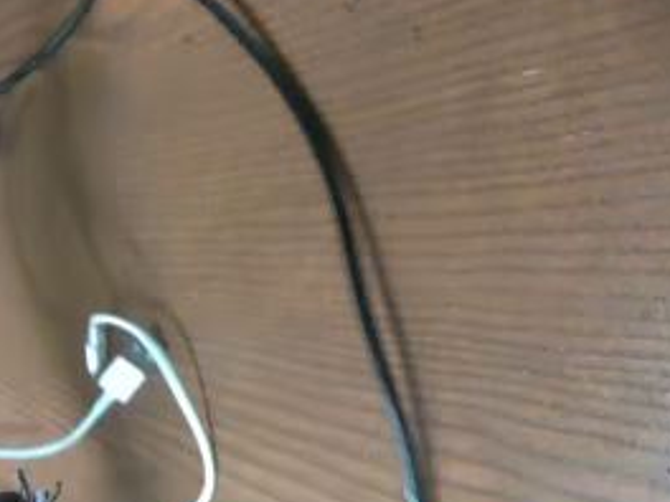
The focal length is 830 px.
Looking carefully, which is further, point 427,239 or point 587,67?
point 427,239

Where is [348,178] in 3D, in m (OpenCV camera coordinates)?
(0.005, -0.020, 0.236)

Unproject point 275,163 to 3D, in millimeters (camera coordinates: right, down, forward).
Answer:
(-18, -27, 264)

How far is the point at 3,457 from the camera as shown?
1.804 ft

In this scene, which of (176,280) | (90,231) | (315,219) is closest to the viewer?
(315,219)

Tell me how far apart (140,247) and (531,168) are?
208 millimetres

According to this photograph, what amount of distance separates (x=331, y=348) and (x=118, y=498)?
206 mm

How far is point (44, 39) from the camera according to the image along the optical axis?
399mm

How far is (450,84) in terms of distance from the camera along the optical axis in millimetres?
200

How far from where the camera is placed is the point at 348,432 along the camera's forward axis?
0.826ft

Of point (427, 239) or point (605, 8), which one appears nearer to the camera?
point (605, 8)

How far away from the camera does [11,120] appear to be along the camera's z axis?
0.452 metres

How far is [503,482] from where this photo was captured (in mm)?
203

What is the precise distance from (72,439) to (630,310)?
1.154 ft

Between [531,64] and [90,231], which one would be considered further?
[90,231]

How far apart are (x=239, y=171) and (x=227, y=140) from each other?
13 mm

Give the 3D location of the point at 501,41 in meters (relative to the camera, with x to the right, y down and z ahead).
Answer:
(0.038, -0.048, 0.186)

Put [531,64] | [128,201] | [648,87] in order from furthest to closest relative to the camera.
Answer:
[128,201]
[531,64]
[648,87]

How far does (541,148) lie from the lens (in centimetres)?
18.0

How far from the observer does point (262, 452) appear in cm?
29.5

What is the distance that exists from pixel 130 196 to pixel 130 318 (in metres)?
0.054

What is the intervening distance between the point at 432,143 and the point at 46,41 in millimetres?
255

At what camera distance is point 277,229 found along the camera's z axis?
268mm
